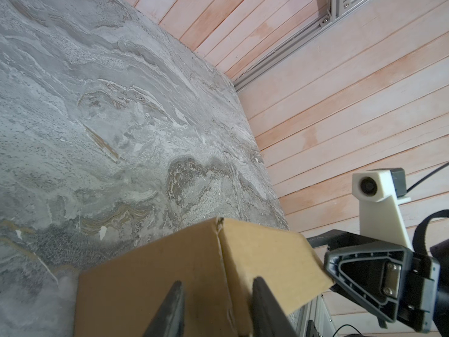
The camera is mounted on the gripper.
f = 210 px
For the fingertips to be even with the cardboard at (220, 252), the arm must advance 0.9 centimetres.
